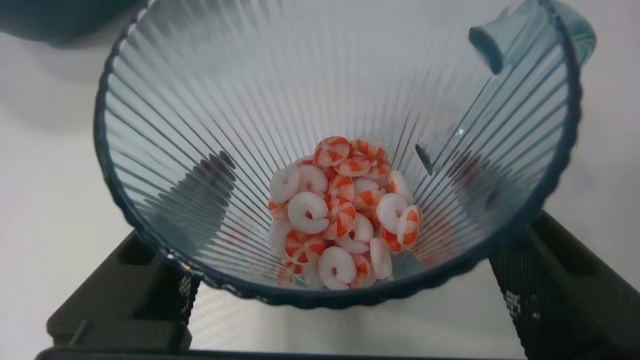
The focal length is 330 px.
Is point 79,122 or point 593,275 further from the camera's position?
point 79,122

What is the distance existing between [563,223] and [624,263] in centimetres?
2.8

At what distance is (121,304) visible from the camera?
0.222 ft

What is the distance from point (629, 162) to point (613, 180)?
1.5 cm

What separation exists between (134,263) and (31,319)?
125 millimetres

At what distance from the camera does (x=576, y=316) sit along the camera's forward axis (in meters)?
0.069

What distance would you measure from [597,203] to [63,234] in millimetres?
268

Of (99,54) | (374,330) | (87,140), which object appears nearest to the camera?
(374,330)

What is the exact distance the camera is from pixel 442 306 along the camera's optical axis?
0.142m

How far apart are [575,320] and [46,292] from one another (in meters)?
0.208

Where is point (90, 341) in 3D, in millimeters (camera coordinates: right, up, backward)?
(-43, -30, -60)

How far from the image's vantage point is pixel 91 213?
0.171 meters

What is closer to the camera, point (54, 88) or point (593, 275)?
point (593, 275)

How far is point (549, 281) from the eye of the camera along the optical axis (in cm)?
7.6

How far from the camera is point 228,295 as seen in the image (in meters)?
0.150

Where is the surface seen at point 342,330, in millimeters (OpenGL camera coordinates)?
(11, -64, -141)

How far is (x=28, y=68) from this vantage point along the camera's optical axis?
21.7 cm

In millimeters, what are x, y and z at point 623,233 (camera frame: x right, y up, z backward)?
(142, -23, -149)

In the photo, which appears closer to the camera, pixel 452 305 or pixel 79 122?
pixel 452 305

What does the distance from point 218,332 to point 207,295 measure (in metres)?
0.017

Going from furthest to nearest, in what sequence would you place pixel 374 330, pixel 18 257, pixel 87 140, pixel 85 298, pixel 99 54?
pixel 99 54
pixel 87 140
pixel 18 257
pixel 374 330
pixel 85 298

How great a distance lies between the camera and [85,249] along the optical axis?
163 millimetres

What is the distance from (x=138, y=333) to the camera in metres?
0.062
